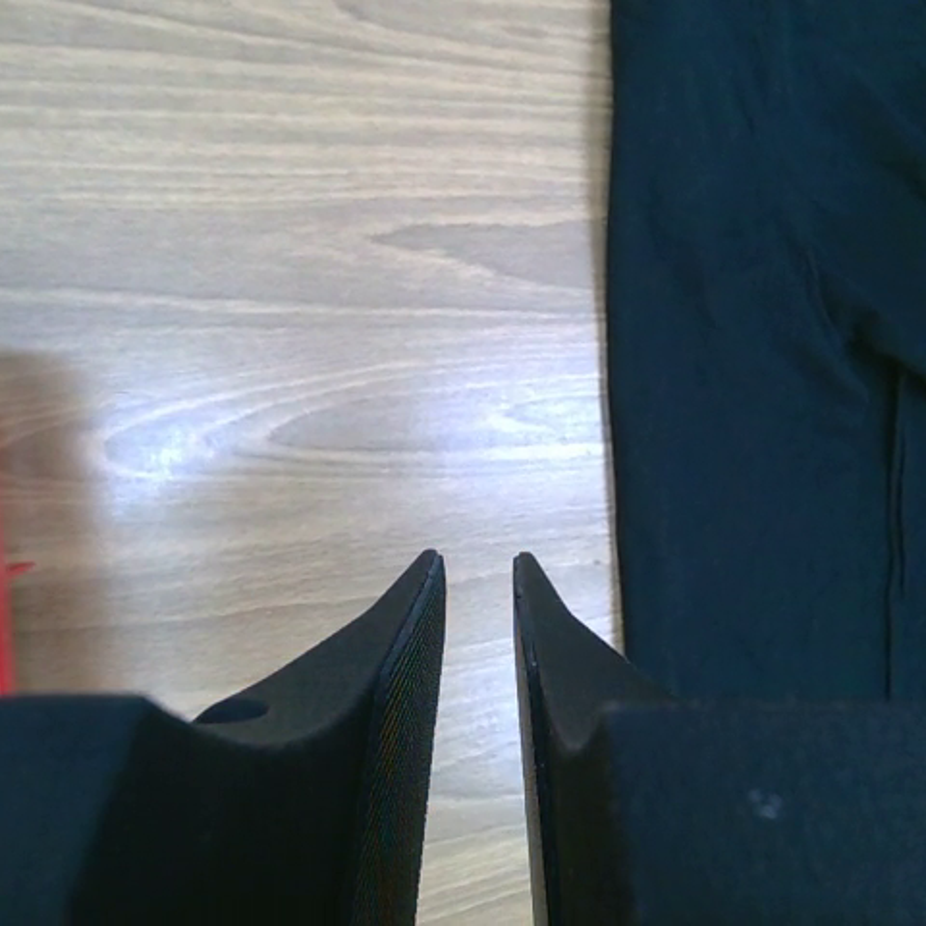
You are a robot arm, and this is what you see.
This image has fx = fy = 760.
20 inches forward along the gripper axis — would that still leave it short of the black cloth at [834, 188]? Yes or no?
no
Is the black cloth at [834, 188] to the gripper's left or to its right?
right
